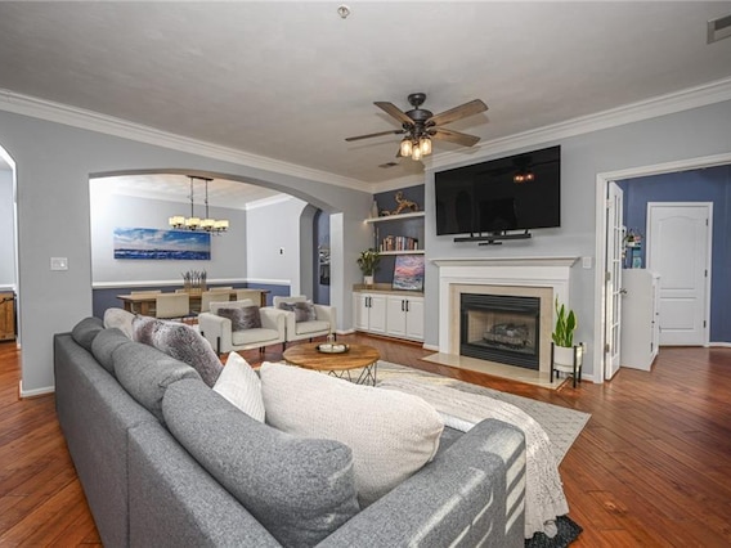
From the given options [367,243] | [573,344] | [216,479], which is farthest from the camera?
[367,243]

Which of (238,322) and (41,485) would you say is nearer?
(41,485)

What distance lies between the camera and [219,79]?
2749mm

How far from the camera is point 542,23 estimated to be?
2.23m

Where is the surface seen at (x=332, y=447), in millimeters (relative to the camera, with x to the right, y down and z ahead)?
(-72, 372, 759)

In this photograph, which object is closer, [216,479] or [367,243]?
[216,479]

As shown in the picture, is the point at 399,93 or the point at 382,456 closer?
the point at 382,456

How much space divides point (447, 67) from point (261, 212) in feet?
20.9

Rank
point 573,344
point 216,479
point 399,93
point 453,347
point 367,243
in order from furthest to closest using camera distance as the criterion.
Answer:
point 367,243, point 453,347, point 573,344, point 399,93, point 216,479

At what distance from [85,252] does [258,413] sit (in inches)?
130

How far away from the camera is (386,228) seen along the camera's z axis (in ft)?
21.3

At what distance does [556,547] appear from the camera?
1587 millimetres

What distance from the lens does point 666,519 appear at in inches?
70.7

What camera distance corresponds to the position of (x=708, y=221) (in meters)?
5.38

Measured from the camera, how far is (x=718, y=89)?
3.07 metres

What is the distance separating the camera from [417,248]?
5.93m

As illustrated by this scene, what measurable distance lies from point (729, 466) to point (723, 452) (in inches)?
7.9

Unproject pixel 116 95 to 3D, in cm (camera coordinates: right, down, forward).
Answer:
(-217, -155, 297)

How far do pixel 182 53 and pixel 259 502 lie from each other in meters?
2.82

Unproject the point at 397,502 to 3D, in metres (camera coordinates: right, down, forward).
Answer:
(0.07, 0.51, 0.79)

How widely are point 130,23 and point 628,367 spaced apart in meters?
5.63

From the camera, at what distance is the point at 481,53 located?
2.52 metres

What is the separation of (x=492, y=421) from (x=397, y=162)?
4372 millimetres
